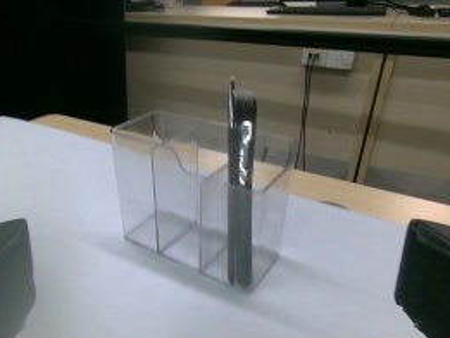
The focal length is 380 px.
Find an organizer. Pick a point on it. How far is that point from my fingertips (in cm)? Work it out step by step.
Where the fingertips would meet: at (209, 228), depth ≈ 11.2 cm
Organizer: at (176, 194), depth ≈ 26.7 cm
Ahead = object depth - fingertip depth = 26.7 - 11.2 = 15.5 cm
Right of the fingertips ≈ -1.1 cm
Down from the fingertips ≈ -1.5 cm
Total distance = sqrt(ahead^2 + right^2 + down^2) = sqrt(15.5^2 + (-1.1)^2 + (-1.5)^2) = 15.6 cm
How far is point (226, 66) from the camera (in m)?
1.502
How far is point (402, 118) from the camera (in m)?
1.290
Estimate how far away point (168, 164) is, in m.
0.260
